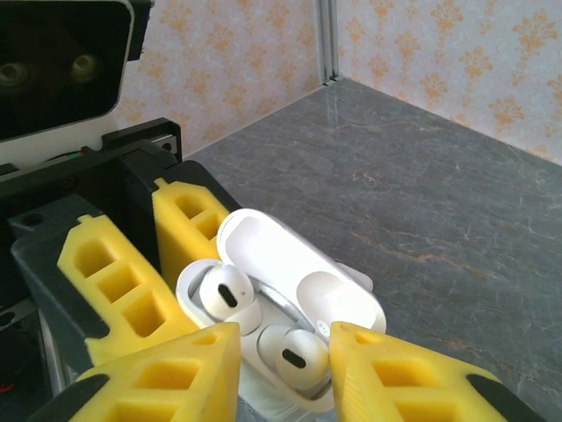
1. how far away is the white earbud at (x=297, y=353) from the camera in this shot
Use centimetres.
9.4 centimetres.
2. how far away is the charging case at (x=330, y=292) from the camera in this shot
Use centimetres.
10.4 centimetres.
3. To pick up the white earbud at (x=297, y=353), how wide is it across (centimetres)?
1.4 centimetres.
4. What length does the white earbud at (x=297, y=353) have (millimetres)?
20 millimetres.
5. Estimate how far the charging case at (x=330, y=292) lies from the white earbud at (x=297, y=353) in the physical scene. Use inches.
0.8 inches.
